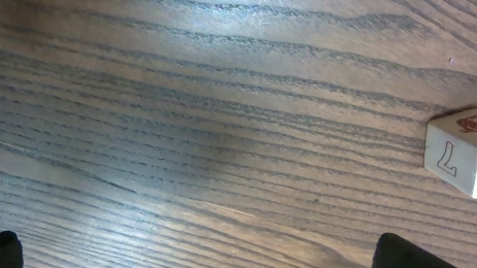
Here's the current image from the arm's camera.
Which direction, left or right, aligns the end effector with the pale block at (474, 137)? Right.
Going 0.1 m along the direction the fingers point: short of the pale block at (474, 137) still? No.
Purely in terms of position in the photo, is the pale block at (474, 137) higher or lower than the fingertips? Higher.
